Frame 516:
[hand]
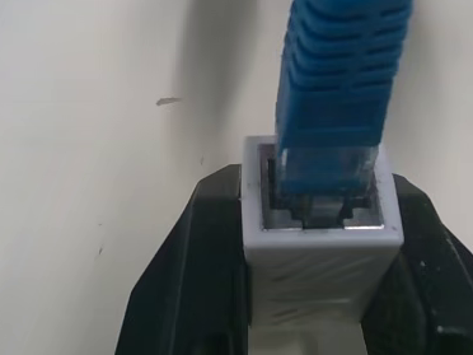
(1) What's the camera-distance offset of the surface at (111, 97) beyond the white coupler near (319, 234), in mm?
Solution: 75 mm
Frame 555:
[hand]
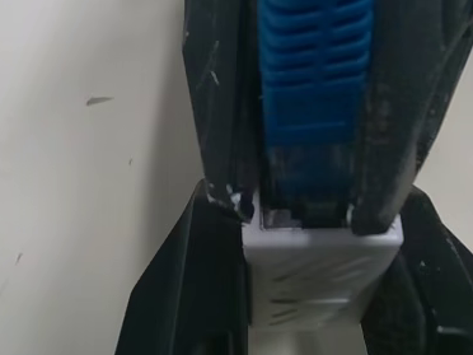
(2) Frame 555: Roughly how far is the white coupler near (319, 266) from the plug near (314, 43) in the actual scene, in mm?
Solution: 31 mm
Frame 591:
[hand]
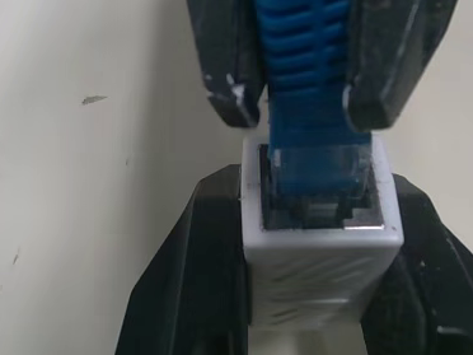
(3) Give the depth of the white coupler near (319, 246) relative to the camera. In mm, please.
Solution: 65 mm
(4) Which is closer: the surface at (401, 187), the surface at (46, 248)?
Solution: The surface at (401, 187)
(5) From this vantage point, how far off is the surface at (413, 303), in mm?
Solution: 62 mm
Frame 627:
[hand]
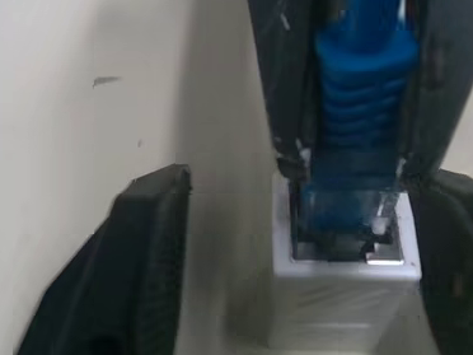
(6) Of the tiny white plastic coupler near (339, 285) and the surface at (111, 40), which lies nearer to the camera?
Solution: The tiny white plastic coupler near (339, 285)
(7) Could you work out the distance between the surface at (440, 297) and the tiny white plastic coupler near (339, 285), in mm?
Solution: 15 mm
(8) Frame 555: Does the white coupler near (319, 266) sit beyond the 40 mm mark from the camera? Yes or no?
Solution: Yes
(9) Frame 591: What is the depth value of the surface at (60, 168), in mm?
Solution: 127 mm
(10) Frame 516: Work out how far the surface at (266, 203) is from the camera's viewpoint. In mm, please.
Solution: 71 mm
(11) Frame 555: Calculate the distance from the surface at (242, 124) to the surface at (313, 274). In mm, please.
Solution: 24 mm
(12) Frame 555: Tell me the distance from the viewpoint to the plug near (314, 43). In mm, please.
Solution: 54 mm
